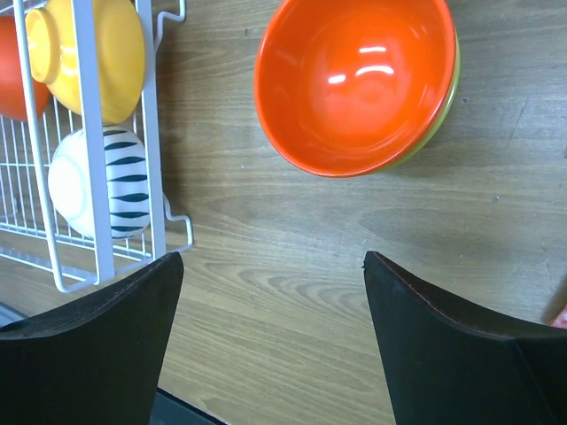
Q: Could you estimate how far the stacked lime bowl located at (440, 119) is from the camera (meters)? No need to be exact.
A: 0.17 meters.
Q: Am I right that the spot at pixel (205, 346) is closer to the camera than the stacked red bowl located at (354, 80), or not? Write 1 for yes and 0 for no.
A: 0
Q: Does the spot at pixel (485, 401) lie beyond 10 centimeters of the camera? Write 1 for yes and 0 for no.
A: 0
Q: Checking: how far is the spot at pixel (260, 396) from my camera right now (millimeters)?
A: 358 millimeters.
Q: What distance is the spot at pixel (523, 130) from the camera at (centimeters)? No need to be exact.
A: 21 centimeters.
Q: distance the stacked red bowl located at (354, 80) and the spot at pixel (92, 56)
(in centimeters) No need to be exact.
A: 19 centimeters.
